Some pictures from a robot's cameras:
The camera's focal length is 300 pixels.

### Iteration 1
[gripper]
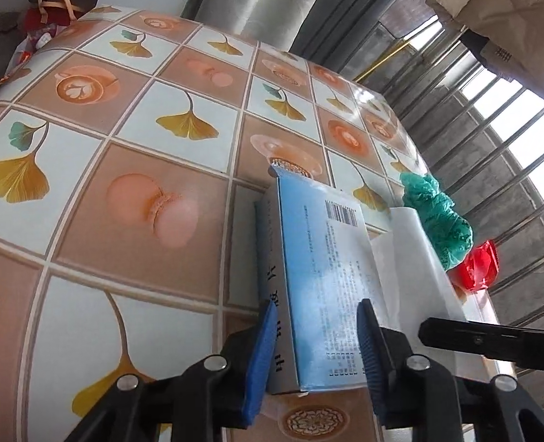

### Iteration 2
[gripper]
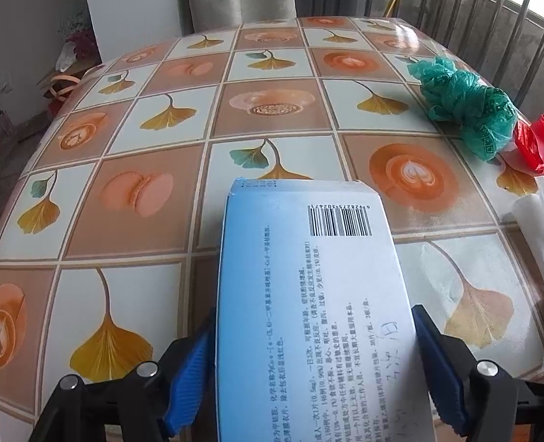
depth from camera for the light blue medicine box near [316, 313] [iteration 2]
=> 9.9 cm.
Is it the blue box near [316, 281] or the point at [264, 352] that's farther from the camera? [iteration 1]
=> The blue box near [316, 281].
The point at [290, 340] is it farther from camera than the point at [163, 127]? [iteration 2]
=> No.
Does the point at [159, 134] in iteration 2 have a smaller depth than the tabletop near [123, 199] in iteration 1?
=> No.
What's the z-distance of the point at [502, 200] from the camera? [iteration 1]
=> 92.2 cm.
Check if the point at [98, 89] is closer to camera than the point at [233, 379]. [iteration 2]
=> No.
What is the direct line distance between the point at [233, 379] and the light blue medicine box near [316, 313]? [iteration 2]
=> 3.7 cm.
